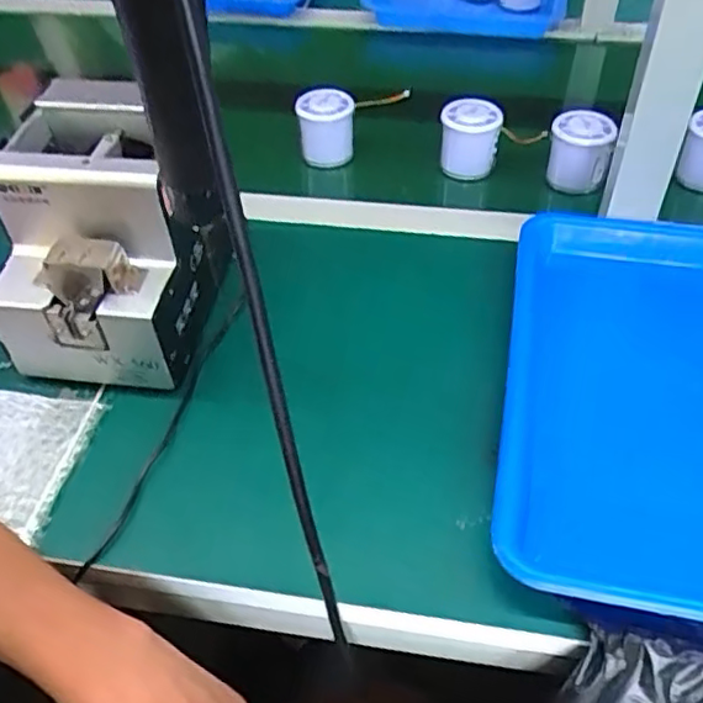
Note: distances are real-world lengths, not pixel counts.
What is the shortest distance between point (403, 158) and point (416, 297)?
21.4cm

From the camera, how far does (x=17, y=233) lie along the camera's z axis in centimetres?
49.6

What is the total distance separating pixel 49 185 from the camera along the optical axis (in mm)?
462

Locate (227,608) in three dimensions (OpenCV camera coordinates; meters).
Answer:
(-0.076, 0.158, 0.431)

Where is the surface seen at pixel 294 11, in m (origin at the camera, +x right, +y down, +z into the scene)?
(-0.089, -0.525, 1.083)

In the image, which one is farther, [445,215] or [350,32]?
[350,32]

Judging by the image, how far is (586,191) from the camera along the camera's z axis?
674 millimetres

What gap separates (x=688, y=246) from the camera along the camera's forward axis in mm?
568

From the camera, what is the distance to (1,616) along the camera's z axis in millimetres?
362

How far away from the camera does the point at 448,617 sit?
1.282ft

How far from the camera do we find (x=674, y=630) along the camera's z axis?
0.368 meters

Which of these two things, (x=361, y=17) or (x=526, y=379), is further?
(x=361, y=17)

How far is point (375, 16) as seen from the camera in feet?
3.371

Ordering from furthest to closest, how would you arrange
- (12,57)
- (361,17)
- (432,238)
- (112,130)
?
(12,57)
(361,17)
(432,238)
(112,130)

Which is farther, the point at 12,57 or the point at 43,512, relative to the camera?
the point at 12,57

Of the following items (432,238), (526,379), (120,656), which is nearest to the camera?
(120,656)

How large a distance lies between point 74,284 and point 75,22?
1.296 metres

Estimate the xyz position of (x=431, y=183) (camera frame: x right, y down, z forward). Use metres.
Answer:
(0.084, -0.177, 0.738)

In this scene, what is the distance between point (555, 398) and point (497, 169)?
0.794 feet

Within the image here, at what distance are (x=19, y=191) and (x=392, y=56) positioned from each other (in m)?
0.711

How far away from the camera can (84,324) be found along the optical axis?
1.543ft

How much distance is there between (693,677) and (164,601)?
1.006 feet

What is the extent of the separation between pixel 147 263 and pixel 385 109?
0.376 m
